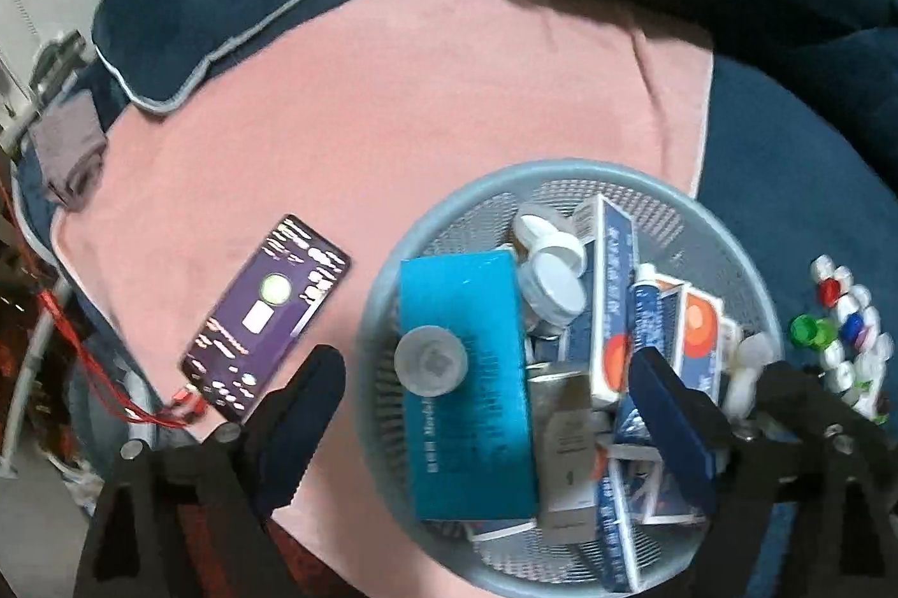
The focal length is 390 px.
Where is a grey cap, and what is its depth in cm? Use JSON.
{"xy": [431, 361], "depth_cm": 15.0}
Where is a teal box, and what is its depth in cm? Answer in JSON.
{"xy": [466, 311], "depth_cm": 17.3}
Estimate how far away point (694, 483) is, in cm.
6.5
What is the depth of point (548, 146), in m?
0.334
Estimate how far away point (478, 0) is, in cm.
43.2
